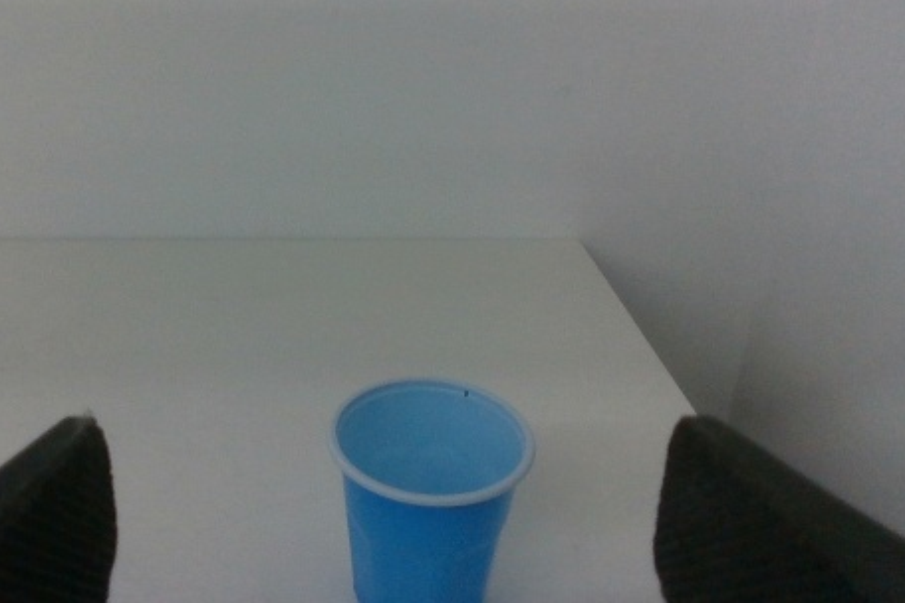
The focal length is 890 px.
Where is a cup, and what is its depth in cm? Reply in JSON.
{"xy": [431, 443], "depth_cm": 34.1}
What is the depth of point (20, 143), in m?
0.61
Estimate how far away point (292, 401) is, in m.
0.47
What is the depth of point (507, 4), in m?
0.59
